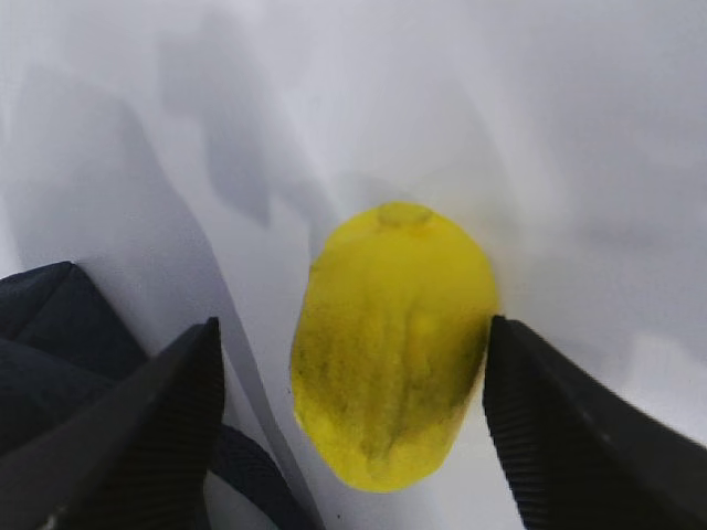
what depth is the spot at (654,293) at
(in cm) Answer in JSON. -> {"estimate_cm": 11.2}
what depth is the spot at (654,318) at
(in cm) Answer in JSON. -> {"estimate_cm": 11.4}
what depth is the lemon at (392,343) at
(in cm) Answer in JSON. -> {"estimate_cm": 10.7}
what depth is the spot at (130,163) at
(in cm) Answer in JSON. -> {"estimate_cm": 22.5}
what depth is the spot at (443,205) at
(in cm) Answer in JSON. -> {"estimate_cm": 13.8}
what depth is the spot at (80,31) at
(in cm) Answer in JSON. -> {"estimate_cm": 23.0}
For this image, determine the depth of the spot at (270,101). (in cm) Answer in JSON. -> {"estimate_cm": 16.9}
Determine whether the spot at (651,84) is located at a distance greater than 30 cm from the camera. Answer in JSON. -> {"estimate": false}
